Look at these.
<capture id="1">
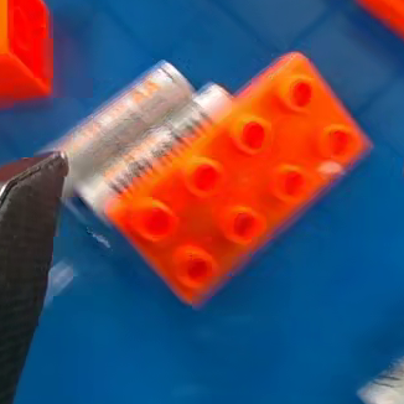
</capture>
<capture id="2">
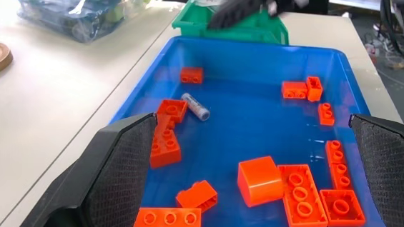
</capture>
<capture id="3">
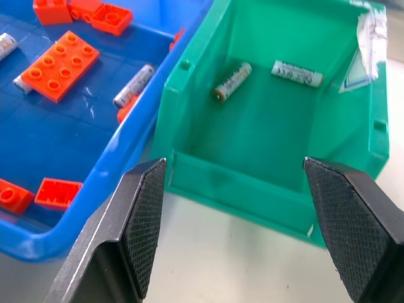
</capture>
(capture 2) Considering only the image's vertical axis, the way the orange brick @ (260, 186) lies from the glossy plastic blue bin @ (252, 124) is down.
